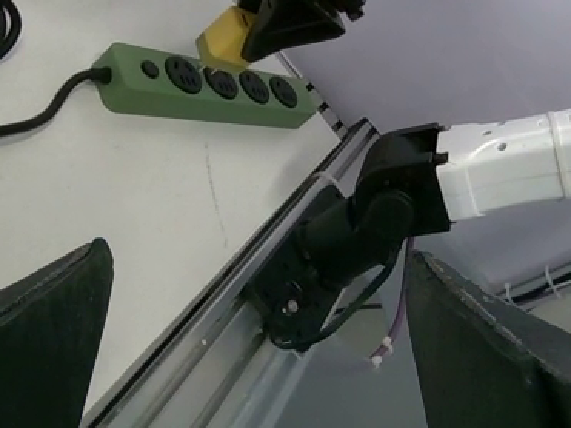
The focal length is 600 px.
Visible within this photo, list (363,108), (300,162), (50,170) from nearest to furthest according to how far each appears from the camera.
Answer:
(50,170) → (300,162) → (363,108)

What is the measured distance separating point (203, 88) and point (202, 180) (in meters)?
0.08

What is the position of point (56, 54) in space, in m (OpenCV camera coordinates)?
(-0.170, -0.118, 0.439)

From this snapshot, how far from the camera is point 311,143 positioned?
25.67 inches

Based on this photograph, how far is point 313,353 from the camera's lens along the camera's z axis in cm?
48.4

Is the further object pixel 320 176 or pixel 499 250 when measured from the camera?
pixel 499 250

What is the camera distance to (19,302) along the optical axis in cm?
10.2

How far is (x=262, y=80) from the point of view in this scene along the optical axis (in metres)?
0.58

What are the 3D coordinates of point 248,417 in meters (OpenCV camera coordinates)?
(-0.025, 0.135, 0.406)

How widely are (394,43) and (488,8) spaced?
0.11 m

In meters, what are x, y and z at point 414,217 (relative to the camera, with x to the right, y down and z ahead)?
(0.094, 0.003, 0.439)

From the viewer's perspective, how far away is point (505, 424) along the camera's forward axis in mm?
85

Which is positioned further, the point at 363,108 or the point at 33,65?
the point at 363,108

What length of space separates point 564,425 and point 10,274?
32.4cm

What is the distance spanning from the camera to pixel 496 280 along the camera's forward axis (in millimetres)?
802

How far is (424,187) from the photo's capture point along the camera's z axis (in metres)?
0.43

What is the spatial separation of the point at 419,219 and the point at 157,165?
201 millimetres

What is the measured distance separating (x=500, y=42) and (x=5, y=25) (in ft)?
1.69

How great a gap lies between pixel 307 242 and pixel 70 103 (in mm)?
214

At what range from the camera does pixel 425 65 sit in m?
0.71

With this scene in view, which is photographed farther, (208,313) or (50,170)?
(208,313)

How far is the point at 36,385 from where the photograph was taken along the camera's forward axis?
0.11m

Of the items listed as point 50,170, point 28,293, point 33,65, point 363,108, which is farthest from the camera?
point 363,108
